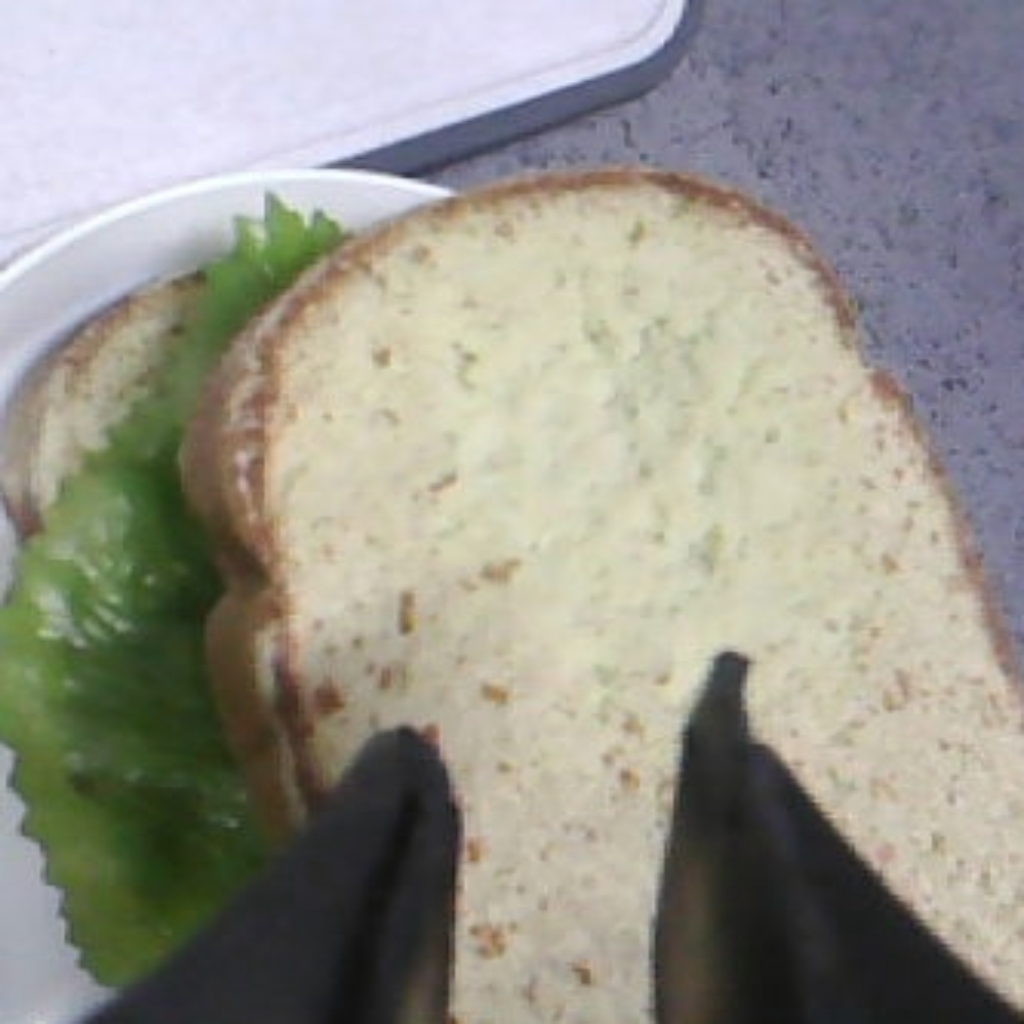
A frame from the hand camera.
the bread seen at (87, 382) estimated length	3.8 cm
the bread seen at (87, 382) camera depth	20.3 cm
